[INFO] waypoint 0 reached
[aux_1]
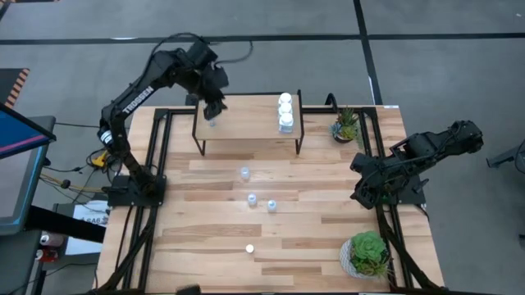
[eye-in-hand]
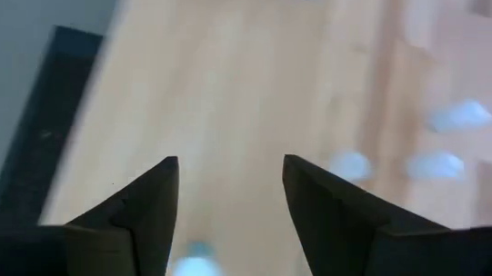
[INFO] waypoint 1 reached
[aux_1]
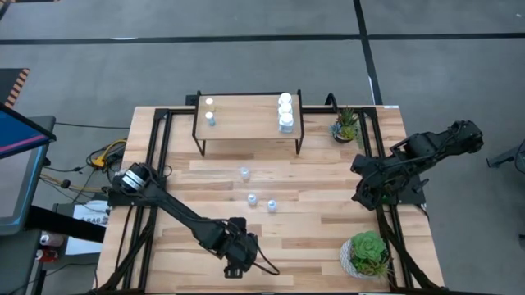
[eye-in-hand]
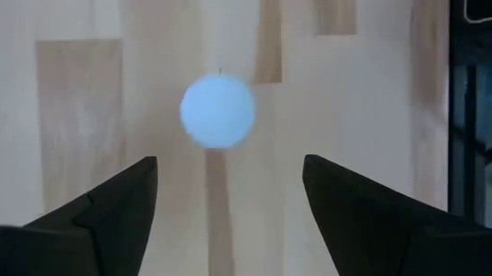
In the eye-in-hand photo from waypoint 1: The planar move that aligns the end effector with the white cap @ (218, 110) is 0.005 m to the left and 0.023 m up.
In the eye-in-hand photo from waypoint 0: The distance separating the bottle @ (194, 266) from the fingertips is 0.102 m.
